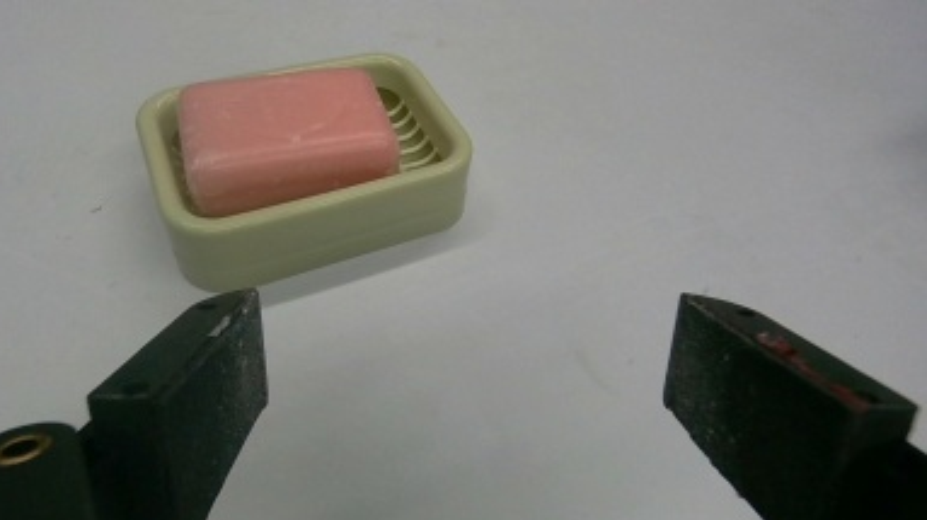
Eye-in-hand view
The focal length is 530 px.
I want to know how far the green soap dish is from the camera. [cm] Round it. 19 centimetres.
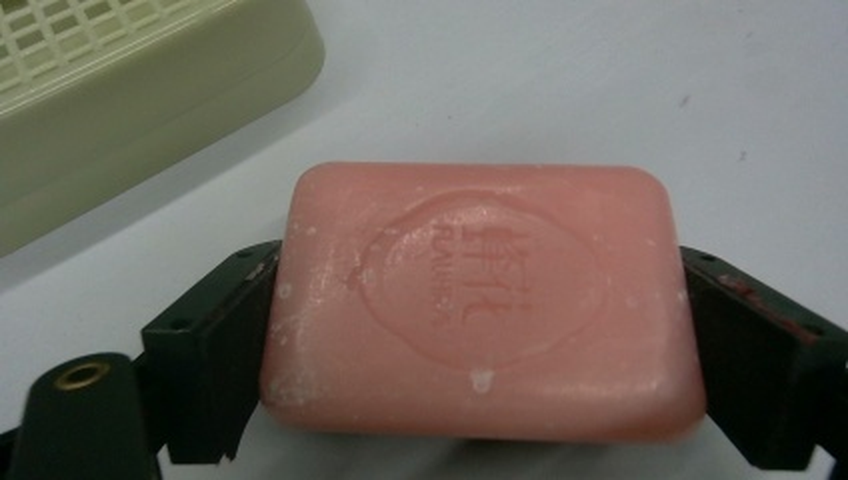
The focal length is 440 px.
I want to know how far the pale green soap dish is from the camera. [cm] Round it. 10 centimetres.
